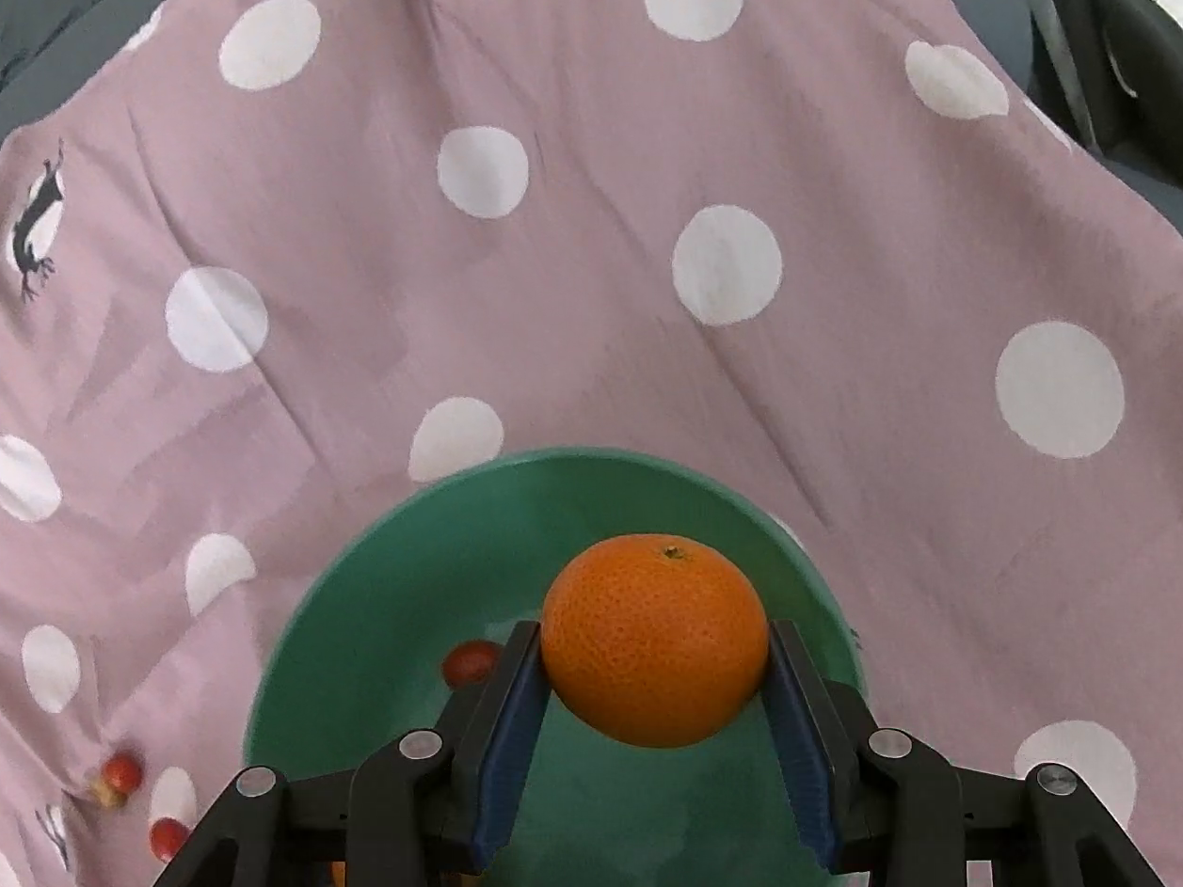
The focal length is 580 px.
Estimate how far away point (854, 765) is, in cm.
7.2
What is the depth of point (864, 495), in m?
0.26
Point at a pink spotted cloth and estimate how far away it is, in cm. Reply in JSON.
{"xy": [603, 151], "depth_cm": 30.6}
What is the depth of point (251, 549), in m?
0.32
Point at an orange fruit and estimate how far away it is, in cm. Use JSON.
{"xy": [655, 631], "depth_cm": 9.5}
